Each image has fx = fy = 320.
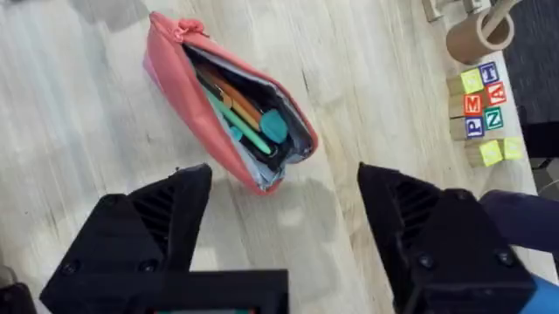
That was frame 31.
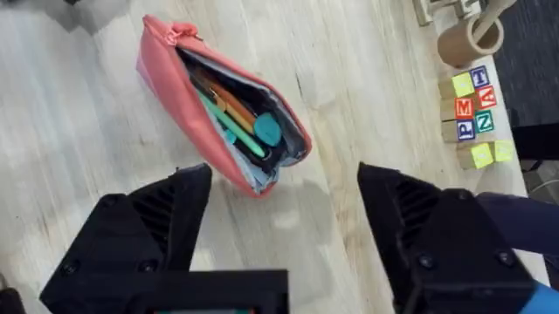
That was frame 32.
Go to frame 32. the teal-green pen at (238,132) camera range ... 15in.
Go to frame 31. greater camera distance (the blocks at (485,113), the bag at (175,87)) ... The blocks.
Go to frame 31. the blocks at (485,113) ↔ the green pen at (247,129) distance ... 13in.
